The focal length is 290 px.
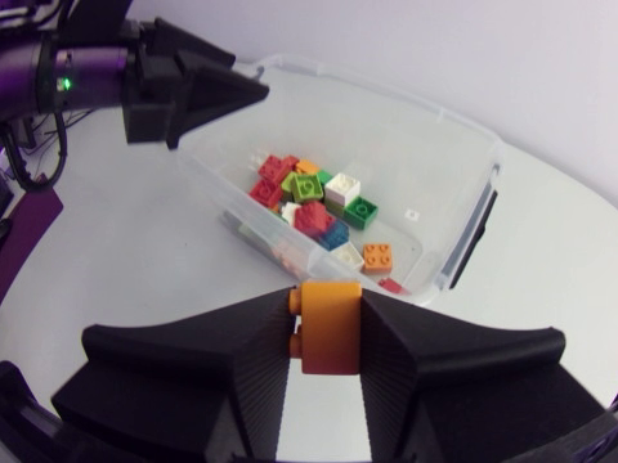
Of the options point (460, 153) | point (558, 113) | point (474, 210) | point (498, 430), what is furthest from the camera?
point (558, 113)

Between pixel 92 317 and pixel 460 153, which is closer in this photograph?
pixel 460 153

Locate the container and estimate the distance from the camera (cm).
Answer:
(469, 232), 16.9 cm

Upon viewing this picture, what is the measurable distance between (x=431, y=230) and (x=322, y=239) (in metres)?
0.13

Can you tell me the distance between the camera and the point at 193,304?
0.33 metres

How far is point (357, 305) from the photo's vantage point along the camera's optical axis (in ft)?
0.29

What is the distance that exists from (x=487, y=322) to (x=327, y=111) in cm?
31.4

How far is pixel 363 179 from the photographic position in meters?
0.35

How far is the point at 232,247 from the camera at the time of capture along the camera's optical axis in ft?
1.22

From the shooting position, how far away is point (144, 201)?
0.43 meters

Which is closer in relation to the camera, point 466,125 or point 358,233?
point 466,125

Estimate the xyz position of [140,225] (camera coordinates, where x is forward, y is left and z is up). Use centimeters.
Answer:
(40.3, 26.2, 0.6)

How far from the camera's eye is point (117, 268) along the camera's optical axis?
36.5 centimetres

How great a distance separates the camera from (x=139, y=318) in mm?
324

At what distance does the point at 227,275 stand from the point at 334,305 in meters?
0.28

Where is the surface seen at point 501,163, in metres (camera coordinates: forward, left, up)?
(0.195, -0.154, 0.053)

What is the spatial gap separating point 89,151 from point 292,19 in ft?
1.83

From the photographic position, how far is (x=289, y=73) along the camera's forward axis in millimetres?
312
